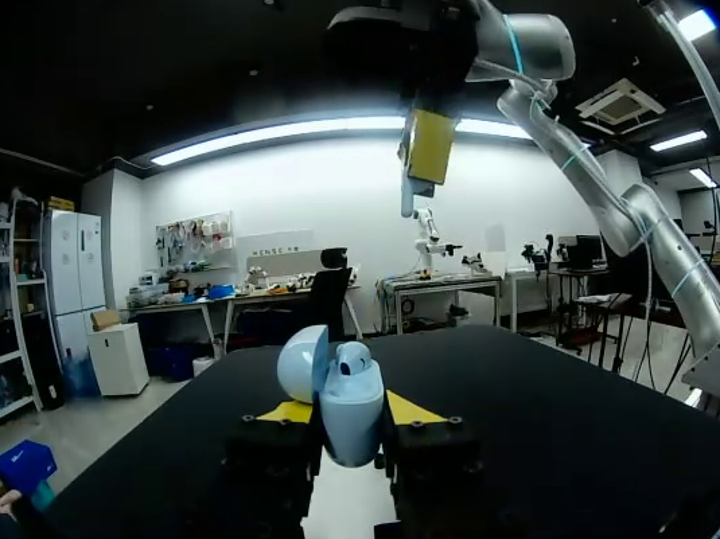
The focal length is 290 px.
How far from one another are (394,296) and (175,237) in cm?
278.0

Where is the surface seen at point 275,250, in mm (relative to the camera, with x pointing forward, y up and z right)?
(3070, 217, -942)

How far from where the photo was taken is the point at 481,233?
10.265ft

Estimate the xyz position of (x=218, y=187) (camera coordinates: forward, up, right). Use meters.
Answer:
(3.088, 1.033, -1.724)

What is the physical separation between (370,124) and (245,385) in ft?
9.560

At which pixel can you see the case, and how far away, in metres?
[350,398], 0.087 metres

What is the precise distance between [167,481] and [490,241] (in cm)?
333.7

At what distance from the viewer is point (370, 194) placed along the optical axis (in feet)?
10.320

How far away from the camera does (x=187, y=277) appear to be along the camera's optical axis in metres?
2.999

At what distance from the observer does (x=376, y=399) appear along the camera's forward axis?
8.8 centimetres

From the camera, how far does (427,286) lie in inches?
89.17

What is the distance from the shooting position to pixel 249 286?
2.961m

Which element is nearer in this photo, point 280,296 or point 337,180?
point 280,296

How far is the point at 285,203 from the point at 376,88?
1693 mm

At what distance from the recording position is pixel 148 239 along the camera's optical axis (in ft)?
9.903

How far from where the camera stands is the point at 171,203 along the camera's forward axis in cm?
305.4

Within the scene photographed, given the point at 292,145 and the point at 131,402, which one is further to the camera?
the point at 292,145
